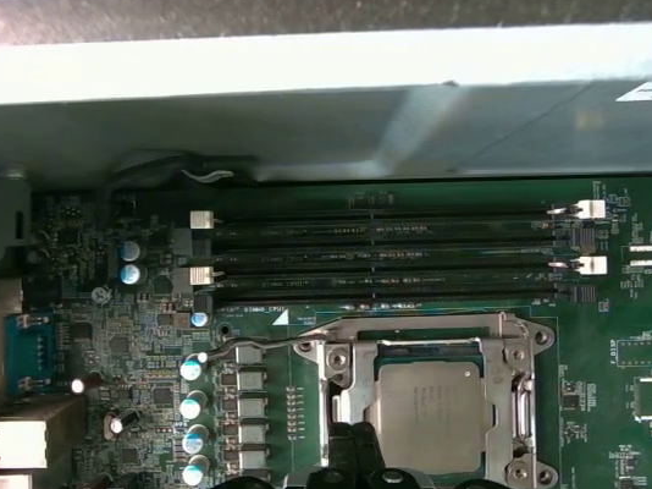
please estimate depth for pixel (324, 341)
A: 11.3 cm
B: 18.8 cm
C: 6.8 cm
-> B
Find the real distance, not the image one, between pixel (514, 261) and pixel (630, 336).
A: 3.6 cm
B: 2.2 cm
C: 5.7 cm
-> C
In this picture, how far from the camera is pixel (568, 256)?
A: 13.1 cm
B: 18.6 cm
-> B
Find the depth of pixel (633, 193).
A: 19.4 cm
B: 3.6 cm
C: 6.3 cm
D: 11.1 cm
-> A
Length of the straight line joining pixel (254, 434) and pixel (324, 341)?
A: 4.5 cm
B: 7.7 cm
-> A
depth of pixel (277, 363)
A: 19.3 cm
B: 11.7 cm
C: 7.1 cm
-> A
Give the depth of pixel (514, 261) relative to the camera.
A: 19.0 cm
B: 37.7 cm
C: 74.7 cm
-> A
